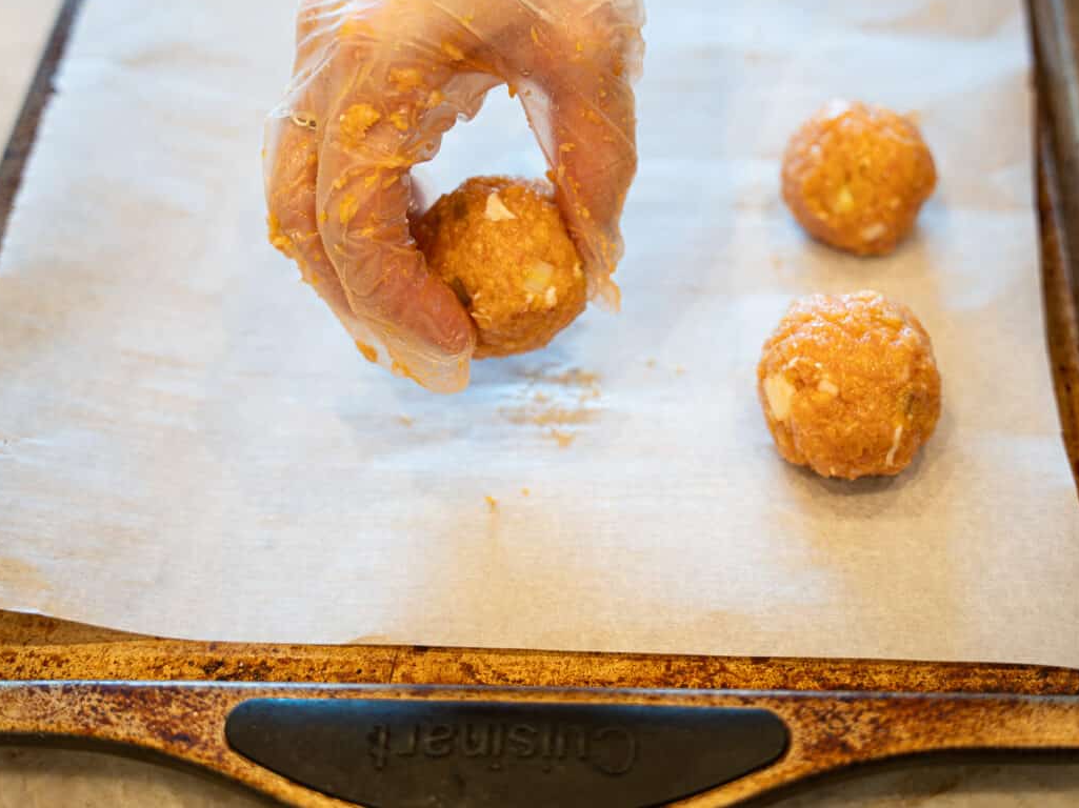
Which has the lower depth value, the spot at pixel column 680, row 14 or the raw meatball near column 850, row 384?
the raw meatball near column 850, row 384
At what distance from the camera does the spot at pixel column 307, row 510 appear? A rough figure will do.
39 cm
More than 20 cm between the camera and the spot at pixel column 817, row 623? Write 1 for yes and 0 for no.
1
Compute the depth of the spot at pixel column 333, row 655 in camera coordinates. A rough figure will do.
37 cm
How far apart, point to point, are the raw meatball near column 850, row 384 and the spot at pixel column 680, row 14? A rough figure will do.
15 cm
